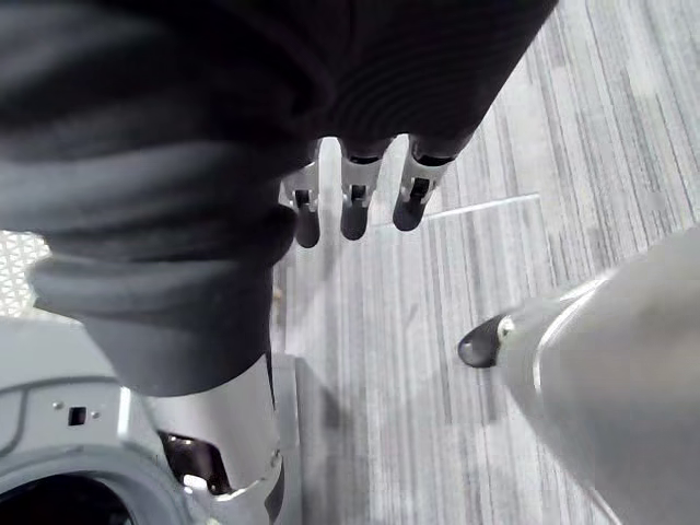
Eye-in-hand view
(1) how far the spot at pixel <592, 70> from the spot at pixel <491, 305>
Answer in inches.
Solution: 19.2
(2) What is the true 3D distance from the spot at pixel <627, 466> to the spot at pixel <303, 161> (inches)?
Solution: 7.5
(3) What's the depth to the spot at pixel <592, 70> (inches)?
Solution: 24.5
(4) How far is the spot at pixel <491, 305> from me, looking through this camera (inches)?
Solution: 23.6
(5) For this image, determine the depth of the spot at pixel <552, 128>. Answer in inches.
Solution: 24.8
